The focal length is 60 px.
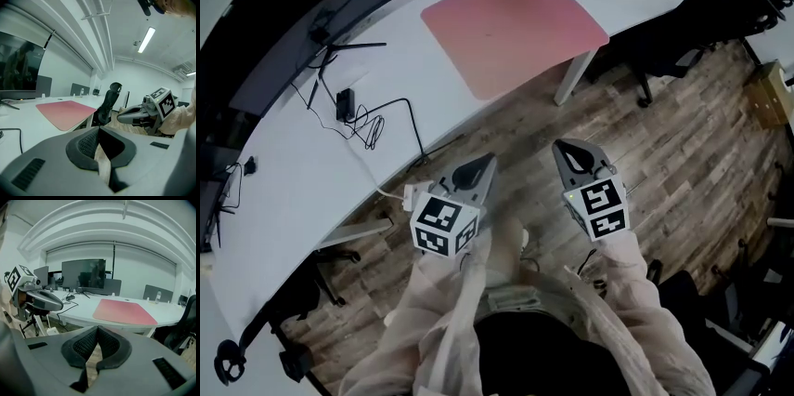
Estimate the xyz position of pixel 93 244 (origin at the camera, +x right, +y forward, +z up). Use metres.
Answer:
(-0.102, 0.919, 1.079)

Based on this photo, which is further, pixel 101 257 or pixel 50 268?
pixel 50 268

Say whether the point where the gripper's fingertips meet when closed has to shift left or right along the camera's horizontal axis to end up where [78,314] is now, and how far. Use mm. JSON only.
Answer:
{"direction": "left", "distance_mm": 120}

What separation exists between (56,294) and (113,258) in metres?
1.149

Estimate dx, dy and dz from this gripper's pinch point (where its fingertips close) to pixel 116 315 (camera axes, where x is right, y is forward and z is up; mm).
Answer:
(128, 260, -68)

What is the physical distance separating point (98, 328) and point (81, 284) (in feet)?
2.265

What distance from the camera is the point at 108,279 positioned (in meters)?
0.792

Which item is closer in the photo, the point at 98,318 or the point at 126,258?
the point at 98,318

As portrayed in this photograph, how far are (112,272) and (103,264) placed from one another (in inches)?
19.30

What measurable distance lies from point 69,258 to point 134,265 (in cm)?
137.2

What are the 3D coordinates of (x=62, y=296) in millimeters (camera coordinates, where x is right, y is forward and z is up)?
(-456, 682, 21)

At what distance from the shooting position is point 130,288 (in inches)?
41.27

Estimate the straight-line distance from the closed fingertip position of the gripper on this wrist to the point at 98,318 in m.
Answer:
0.236

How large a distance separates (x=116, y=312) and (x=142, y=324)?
193 mm

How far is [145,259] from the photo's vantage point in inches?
33.10

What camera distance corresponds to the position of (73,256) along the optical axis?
104.0 centimetres

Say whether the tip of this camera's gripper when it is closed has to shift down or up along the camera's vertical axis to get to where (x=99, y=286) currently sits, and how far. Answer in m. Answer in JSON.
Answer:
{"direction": "up", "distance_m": 0.191}

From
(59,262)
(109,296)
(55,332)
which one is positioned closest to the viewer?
(55,332)

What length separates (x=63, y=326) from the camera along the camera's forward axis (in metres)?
1.100

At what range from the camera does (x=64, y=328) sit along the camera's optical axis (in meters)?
1.048

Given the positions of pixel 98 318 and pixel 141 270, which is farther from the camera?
pixel 141 270

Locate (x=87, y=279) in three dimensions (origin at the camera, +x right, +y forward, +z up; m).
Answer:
(-0.129, 0.684, 0.227)

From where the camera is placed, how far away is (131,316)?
366mm

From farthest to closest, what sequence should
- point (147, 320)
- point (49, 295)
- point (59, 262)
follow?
point (59, 262) → point (147, 320) → point (49, 295)

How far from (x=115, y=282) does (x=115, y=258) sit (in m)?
0.562

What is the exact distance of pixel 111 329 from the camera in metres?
0.088

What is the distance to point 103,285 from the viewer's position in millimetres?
671
